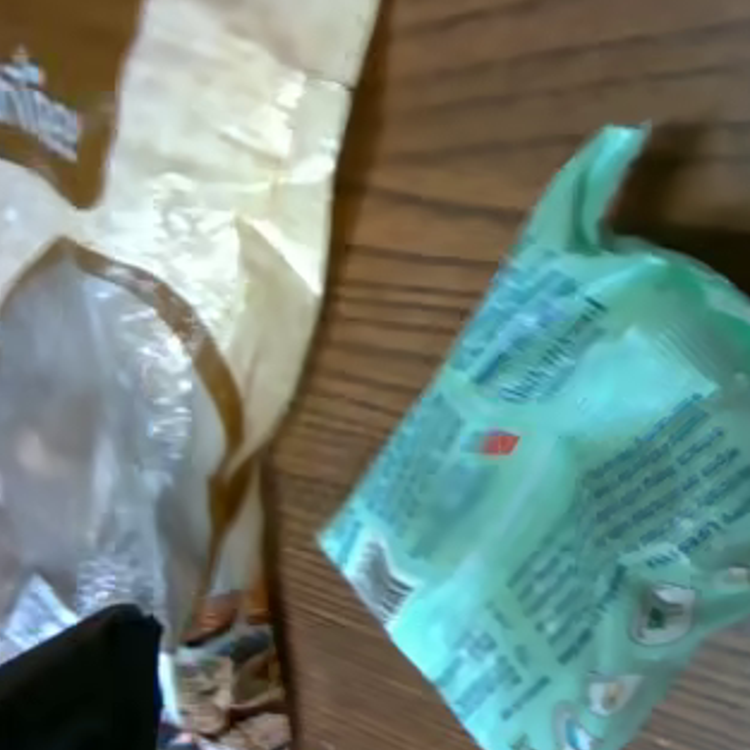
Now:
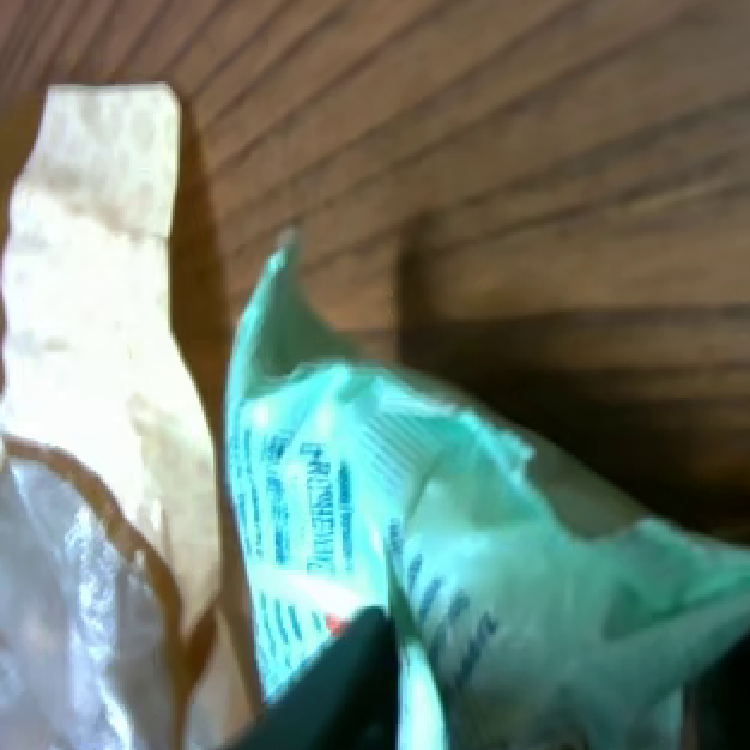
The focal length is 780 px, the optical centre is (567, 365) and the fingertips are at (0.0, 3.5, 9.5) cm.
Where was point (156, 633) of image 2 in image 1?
[210, 471]
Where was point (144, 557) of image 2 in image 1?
[226, 394]
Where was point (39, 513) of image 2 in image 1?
[109, 335]
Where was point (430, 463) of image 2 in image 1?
[738, 360]
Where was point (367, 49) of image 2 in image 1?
out of view
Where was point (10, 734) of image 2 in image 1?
out of view
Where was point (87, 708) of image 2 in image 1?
[103, 538]
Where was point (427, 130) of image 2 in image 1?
[704, 54]
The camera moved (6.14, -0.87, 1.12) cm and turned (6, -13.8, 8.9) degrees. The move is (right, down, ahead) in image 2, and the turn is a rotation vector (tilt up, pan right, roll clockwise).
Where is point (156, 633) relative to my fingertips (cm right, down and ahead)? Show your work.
Match in image 1: (210, 471)
Lens distortion: small
Without the rotation = (210, 471) rotated by (-6, 13.8, -8.9) degrees = (438, 582)
Disparity in x = 438 - 156 = 282 px
Pixels from centre = 438 - 567 = -129 px
Depth = (focal length · move right - pixels from centre · move ahead) / disparity = (780 · 6.14 - (-129) · 1.12) / 282 = (4789.2 - (-144.48)) / 282 = 4933.68 / 282 = 17.5 cm
Right of the camera = (x - centre x) · depth / focal length = (156 - 567) · 17.5 / 780 = -9.2 cm
Down from the camera = (y - centre y) · depth / focal length = (633 - 365) · 17.5 / 780 = 6.0 cm
Offset = (right, down, depth) - fingertips = (-9.2, 6.0, 17.5) - (0.0, 3.5, 9.5) = (-9.2, 2.5, 8.0) cm
If I closed now, would that point be between the fingertips? no
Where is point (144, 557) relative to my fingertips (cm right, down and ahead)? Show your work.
Match in image 1: (226, 394)
Lens distortion: small
Without the rotation = (226, 394) rotated by (-6, 13.8, -8.9) degrees = (443, 507)
Disparity in x = 443 - 144 = 299 px
Pixels from centre = 443 - 567 = -124 px
Depth = (focal length · move right - pixels from centre · move ahead) / disparity = (780 · 6.14 - (-124) · 1.12) / 299 = (4789.2 - (-138.88)) / 299 = 4928.08 / 299 = 16.5 cm
Right of the camera = (x - centre x) · depth / focal length = (144 - 567) · 16.5 / 780 = -8.9 cm
Down from the camera = (y - centre y) · depth / focal length = (557 - 365) · 16.5 / 780 = 4.1 cm
Offset = (right, down, depth) - fingertips = (-8.9, 4.1, 16.5) - (0.0, 3.5, 9.5) = (-8.9, 0.6, 7.0) cm
If I closed now, would that point be between the fingertips? no
